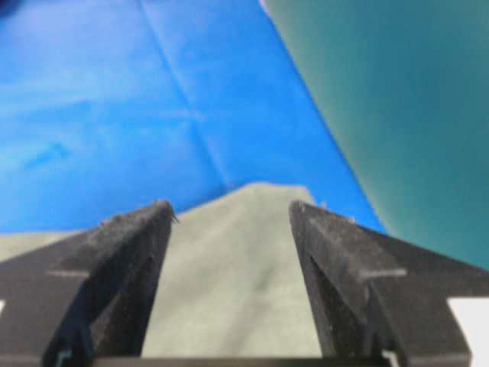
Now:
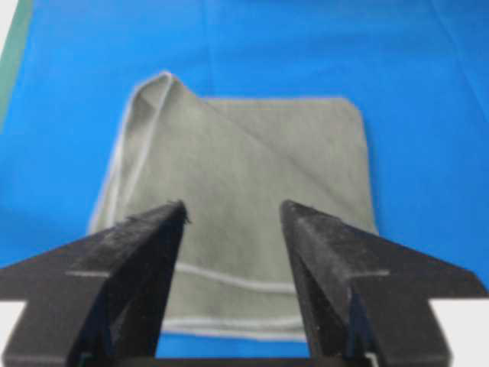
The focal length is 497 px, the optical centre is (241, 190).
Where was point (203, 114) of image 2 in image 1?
out of view
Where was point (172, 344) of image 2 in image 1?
out of view
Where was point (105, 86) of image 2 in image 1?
out of view
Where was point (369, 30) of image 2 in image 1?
[102, 100]
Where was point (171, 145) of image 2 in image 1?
out of view
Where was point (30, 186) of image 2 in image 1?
out of view
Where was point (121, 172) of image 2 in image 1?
out of view
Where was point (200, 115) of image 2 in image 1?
out of view
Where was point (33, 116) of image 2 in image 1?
out of view
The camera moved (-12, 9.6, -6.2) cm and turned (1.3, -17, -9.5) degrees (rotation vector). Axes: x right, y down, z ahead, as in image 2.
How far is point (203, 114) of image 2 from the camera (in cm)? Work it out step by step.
Same point in image 1: out of view, so can't triangulate
Depth ≈ 49.8 cm
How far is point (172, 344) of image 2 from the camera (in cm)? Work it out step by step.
Same point in image 1: out of view, so can't triangulate
Depth ≈ 38.1 cm
